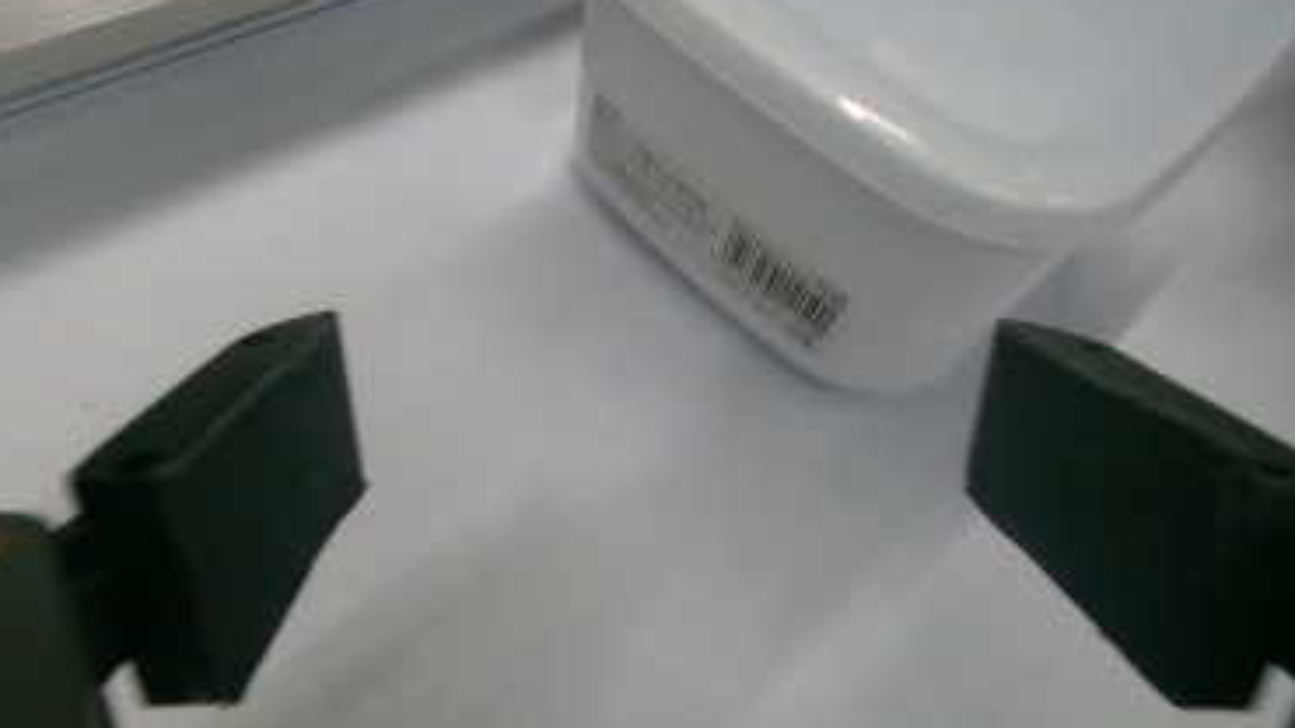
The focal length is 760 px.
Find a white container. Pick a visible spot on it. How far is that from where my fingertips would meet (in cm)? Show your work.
Where the fingertips would meet: at (680, 388), depth: about 11.2 cm
White container: at (876, 124), depth: about 11.2 cm
Forward = object depth - fingertip depth = 11.2 - 11.2 = 0.0 cm
Right of the fingertips: about 2.9 cm
Down from the fingertips: about -3.9 cm
Straight-line distance = sqrt(forward^2 + right^2 + down^2) = sqrt(0.0^2 + 2.9^2 + (-3.9)^2) = 4.9 cm
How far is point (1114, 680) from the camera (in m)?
0.14
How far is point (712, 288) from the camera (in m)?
0.16
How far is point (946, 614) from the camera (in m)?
0.14
